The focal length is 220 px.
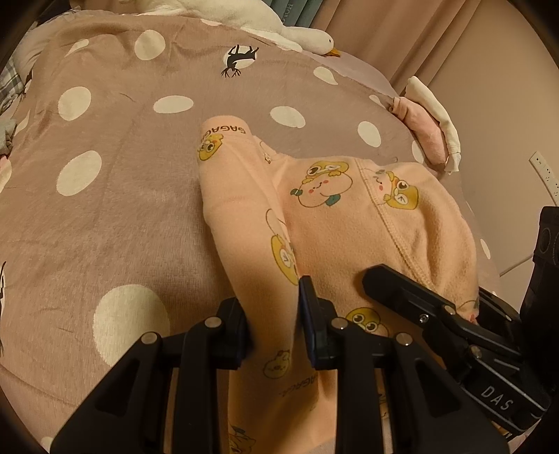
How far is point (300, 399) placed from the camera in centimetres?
8.0

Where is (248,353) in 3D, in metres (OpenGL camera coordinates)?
(-0.014, -0.055, -0.082)

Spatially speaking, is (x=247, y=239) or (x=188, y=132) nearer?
(x=247, y=239)

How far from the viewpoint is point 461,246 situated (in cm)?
9.6

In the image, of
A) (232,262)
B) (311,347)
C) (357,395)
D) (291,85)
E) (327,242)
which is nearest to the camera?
(357,395)

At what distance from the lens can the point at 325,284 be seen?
0.117 meters

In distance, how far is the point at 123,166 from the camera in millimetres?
182

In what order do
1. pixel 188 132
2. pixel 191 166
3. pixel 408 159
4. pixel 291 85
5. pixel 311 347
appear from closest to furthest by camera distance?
pixel 311 347
pixel 191 166
pixel 188 132
pixel 291 85
pixel 408 159

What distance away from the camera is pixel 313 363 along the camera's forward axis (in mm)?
68

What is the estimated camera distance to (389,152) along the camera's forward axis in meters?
0.421

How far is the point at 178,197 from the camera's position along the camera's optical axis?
0.186 m

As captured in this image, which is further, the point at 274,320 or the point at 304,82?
the point at 304,82

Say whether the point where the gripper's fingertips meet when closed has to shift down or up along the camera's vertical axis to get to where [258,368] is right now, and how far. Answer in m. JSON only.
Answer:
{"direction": "down", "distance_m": 0.028}

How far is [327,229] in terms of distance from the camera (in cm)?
13.0

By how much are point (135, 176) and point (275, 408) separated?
0.229 m

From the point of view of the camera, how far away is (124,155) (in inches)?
7.45

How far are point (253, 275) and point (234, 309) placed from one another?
0.058 feet

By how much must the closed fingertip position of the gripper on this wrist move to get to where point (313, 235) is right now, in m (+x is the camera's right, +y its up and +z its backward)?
(0.021, 0.030, -0.002)

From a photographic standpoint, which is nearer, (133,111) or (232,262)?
(232,262)

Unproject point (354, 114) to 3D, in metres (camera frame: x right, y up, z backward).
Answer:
(0.165, 0.254, -0.410)

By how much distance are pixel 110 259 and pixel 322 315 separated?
16.4 cm

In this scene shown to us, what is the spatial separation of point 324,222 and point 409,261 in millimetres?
57

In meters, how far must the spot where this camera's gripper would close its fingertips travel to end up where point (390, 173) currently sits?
0.110

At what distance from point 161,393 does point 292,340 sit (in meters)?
0.061

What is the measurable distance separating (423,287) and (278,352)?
0.074 metres

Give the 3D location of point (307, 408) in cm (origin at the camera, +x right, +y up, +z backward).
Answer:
(1.4, -9.1, -7.9)

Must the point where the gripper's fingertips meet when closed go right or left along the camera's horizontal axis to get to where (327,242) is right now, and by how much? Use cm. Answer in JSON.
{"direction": "right", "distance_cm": 2.9}
